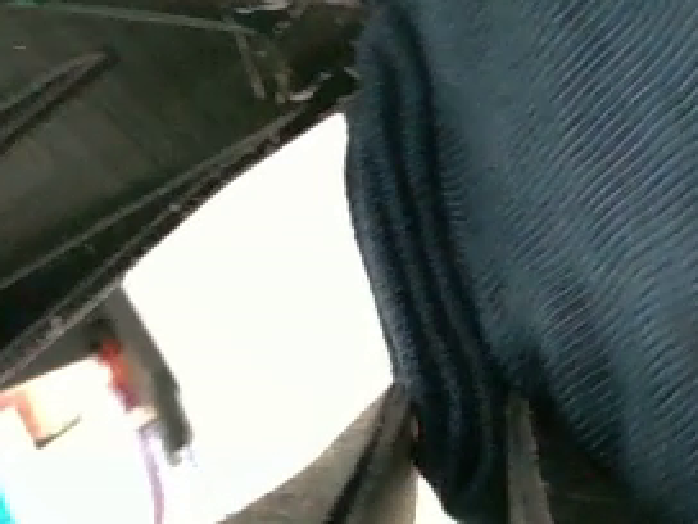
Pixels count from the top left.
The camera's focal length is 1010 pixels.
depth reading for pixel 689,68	3.3 inches
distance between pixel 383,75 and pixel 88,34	1.4 inches
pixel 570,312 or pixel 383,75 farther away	Pixel 383,75
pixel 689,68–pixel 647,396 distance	1.4 inches
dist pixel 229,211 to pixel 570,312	6.7 inches
